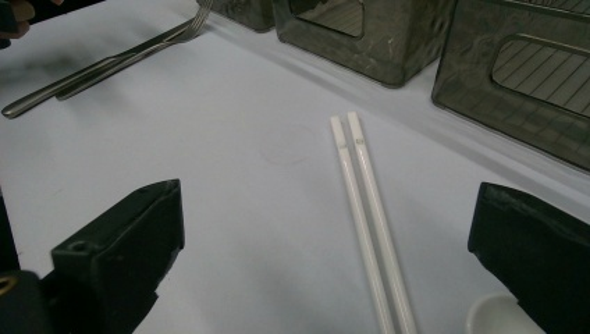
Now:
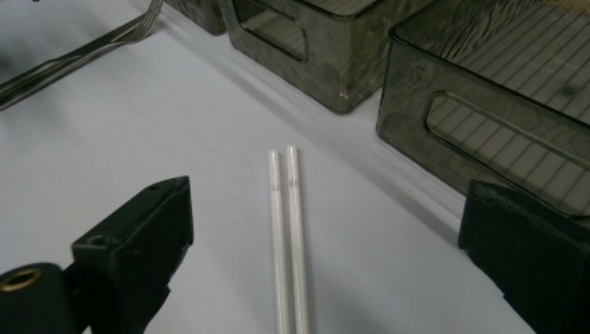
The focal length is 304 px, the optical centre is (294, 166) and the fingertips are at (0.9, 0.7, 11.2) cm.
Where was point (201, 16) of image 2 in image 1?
[248, 15]
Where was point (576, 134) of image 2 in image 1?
out of view
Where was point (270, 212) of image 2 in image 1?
[340, 167]
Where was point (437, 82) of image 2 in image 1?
[508, 27]
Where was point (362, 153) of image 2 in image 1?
[421, 118]
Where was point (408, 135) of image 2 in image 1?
[467, 98]
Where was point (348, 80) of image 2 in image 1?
[405, 49]
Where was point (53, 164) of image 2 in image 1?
[119, 138]
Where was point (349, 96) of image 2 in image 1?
[405, 67]
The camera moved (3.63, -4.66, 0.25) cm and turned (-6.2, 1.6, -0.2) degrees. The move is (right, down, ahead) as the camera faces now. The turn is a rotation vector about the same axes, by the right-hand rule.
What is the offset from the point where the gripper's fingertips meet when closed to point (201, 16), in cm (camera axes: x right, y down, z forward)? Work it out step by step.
Match in image 1: (248, 15)
Lens distortion: small
With the camera's turn undone = (248, 15) rotated by (6.2, -1.6, 0.2) degrees = (237, -30)
Shift in y = -30 − 16 = -46 px
Pixels from centre = -30 − 166 = -196 px
Depth = (focal length × move down − pixels from centre × move ahead) / shift = (304 × (-4.66) − (-196) × 0.25) / (-46) = (-1416.64 − (-49)) / (-46) = -1367.64 / (-46) = 29.7 cm
Right of the camera ≈ -9.3 cm
Down from the camera ≈ -14.8 cm
From the fingertips = (right, down, depth) − fingertips = (-9.3, -14.8, 29.7) − (0.9, 0.7, 11.2) = (-10.2, -15.5, 18.5) cm
Between the fingers? no
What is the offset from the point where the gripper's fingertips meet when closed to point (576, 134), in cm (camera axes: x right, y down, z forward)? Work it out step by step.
Match in image 1: out of view, so can't triangulate
Depth by eye ≈ 11.4 cm
Right of the camera = (x − centre x) × depth / focal length = (576 − 294) × 11.4 / 304 = 10.6 cm
Down from the camera = (y − centre y) × depth / focal length = (134 − 166) × 11.4 / 304 = -1.2 cm
From the fingertips = (right, down, depth) − fingertips = (10.6, -1.2, 11.4) − (0.9, 0.7, 11.2) = (9.7, -1.9, 0.2) cm
Between the fingers? no
